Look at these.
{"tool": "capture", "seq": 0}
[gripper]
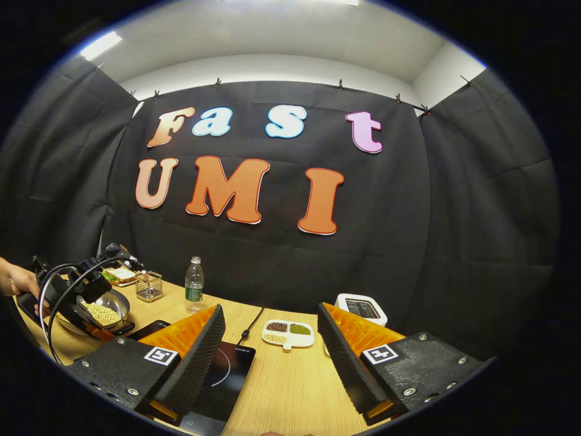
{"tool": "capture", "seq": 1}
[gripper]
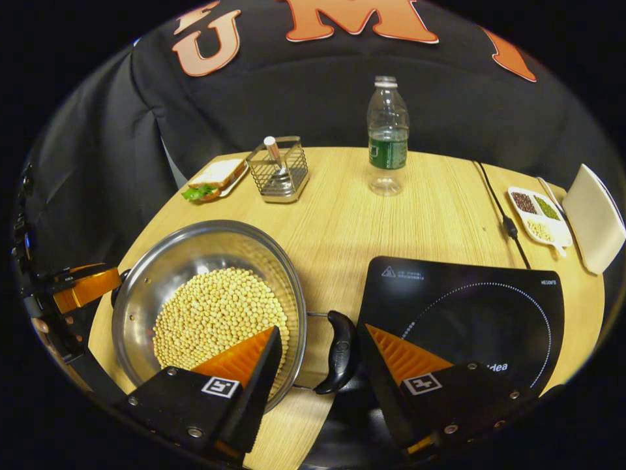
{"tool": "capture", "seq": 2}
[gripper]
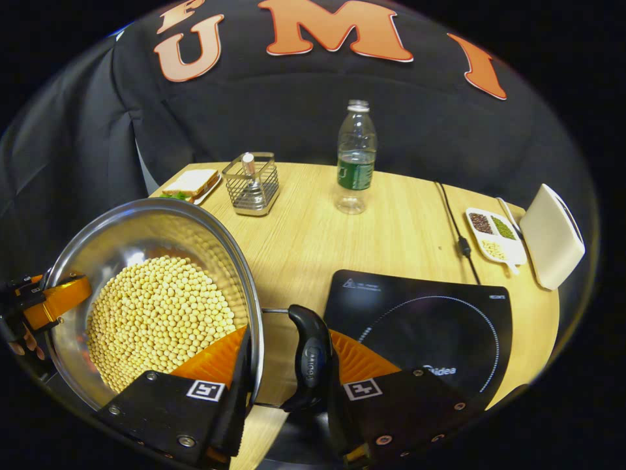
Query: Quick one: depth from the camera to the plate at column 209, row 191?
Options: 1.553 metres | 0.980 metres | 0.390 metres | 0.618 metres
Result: 0.390 metres
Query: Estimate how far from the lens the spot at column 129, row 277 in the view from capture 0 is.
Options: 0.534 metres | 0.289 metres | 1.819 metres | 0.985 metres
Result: 0.534 metres
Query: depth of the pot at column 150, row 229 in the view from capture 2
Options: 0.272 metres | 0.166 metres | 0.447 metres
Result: 0.166 metres
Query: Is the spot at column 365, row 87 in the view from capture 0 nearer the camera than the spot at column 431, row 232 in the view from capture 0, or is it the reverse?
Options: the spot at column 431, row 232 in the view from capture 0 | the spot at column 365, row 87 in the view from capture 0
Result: the spot at column 431, row 232 in the view from capture 0
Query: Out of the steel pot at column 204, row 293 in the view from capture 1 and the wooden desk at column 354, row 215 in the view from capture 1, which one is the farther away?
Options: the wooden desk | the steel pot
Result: the wooden desk
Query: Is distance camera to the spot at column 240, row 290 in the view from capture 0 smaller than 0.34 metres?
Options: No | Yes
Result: No
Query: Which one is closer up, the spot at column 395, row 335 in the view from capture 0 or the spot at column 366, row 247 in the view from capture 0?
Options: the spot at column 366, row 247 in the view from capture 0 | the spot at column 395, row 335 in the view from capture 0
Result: the spot at column 395, row 335 in the view from capture 0
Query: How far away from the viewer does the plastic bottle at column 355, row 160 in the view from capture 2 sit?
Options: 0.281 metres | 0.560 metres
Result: 0.281 metres
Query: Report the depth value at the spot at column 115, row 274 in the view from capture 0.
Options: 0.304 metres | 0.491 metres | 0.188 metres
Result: 0.491 metres
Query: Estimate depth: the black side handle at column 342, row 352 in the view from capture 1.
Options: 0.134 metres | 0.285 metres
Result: 0.134 metres
